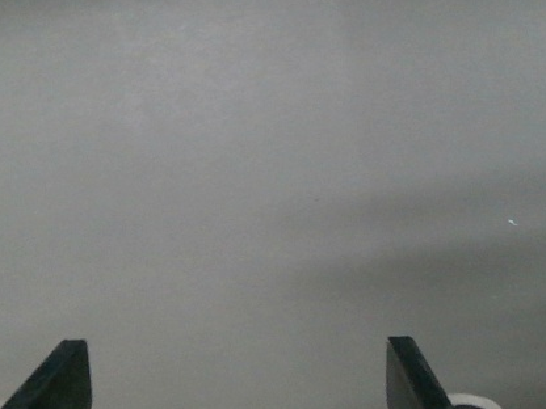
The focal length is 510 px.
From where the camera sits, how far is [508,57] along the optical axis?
1.532ft

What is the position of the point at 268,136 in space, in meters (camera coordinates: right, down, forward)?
(-0.005, -0.066, 0.494)

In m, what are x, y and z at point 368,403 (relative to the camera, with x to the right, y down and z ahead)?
(0.099, 0.206, 0.538)

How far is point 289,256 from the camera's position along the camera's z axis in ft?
1.687

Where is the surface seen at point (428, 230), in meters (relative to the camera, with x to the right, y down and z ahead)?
(0.153, 0.025, 0.501)

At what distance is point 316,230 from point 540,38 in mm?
276

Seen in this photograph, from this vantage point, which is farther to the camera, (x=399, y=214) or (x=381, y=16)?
(x=399, y=214)

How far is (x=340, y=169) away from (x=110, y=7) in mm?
272

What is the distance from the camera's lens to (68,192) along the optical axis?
0.516 m

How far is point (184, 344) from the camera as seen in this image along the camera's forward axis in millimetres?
538

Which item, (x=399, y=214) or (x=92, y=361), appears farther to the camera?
(x=92, y=361)

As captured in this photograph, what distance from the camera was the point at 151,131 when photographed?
0.500 meters

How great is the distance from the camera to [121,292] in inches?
20.95

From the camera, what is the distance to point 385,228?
19.82 inches

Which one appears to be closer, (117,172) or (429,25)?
(429,25)

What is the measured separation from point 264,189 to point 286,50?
13.6cm

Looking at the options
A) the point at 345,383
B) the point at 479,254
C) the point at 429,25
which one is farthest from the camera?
the point at 345,383

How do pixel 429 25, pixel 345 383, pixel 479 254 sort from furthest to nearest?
pixel 345 383 → pixel 479 254 → pixel 429 25

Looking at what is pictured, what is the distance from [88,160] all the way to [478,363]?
44.5 cm

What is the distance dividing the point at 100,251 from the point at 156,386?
157 millimetres

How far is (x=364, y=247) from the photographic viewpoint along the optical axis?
0.508 metres

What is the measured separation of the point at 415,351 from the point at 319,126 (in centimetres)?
36.7

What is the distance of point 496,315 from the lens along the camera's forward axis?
51.3 cm
